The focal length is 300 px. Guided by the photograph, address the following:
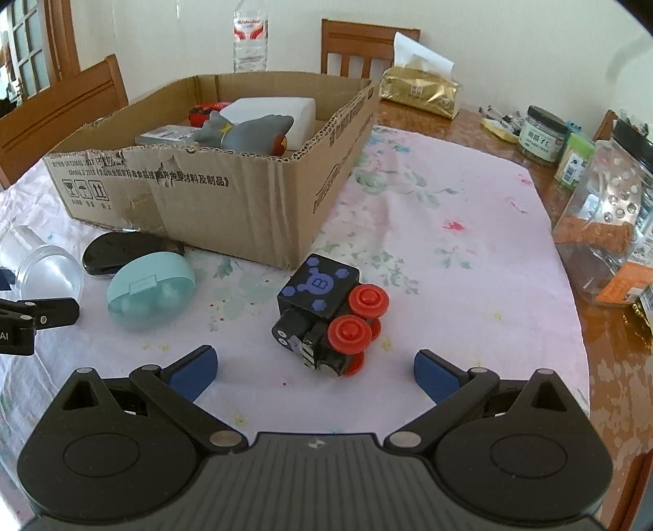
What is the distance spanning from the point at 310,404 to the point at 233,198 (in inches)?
4.34

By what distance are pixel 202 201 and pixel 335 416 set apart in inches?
5.23

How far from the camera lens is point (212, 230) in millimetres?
174

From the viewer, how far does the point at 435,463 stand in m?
0.047

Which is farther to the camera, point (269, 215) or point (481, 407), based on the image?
point (269, 215)

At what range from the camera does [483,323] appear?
0.545ft

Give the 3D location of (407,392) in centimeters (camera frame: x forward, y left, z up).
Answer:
(14.0, -4.5, -5.6)

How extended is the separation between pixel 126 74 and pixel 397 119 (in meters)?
1.779

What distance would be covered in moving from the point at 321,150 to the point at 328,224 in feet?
0.234

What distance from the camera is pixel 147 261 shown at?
16.6 cm

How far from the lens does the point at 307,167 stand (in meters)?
0.143

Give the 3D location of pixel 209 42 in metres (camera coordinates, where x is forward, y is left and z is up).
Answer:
(1.045, 0.505, 1.126)

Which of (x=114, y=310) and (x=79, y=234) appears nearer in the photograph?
(x=114, y=310)

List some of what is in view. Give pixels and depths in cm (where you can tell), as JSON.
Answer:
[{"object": "mint-green egg-shaped case", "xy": [151, 290], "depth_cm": 15.1}, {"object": "grey shark-like toy", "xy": [249, 132], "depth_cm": 20.5}, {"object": "white block", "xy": [269, 110]}, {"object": "gold tissue pack", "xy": [420, 92], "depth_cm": 40.4}, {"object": "water bottle", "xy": [249, 36]}]

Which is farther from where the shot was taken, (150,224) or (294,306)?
(150,224)

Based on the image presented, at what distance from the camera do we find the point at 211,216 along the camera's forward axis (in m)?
0.166

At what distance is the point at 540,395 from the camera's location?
68mm

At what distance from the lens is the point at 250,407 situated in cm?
13.4
